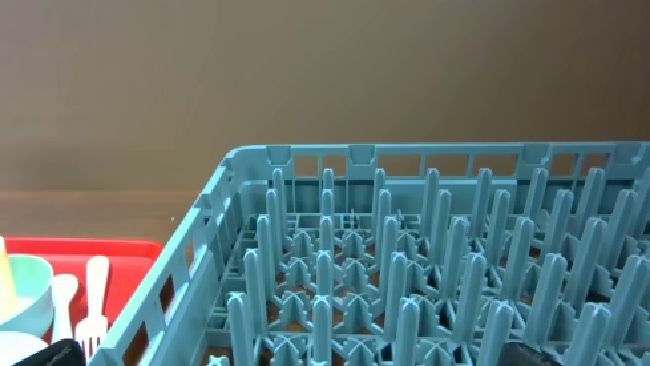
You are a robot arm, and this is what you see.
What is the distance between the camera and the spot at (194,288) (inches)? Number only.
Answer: 12.8
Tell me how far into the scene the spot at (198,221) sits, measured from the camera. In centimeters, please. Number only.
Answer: 35.0
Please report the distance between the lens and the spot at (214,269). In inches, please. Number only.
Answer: 14.9
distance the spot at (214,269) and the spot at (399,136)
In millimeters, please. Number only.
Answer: 334
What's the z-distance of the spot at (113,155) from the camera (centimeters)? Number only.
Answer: 61.6
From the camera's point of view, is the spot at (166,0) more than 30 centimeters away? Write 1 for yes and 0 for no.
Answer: 1
